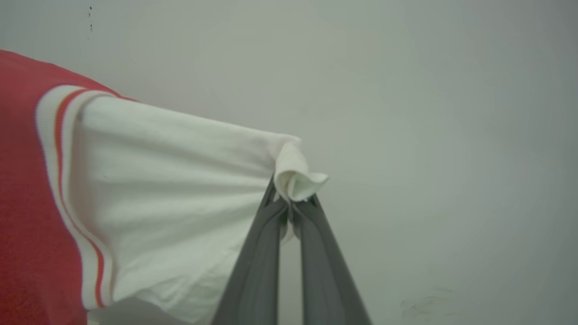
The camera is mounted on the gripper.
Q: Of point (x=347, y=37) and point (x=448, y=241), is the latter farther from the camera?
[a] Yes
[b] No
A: a
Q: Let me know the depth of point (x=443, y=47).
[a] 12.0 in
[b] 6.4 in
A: a
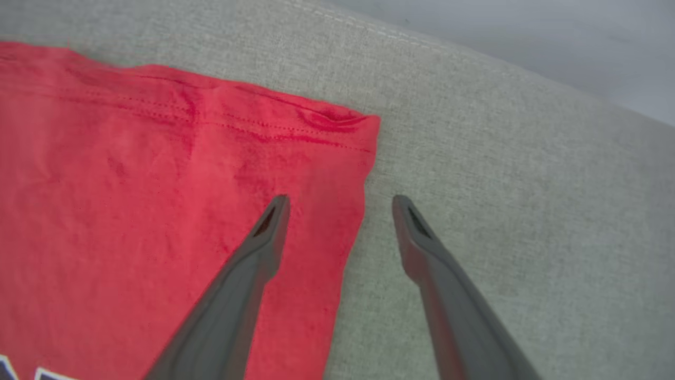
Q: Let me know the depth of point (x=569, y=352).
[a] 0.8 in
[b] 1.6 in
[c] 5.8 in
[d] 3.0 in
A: c
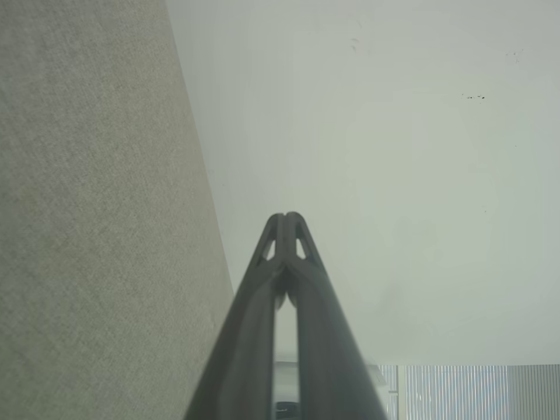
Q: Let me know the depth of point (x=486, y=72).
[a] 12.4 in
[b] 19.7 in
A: b
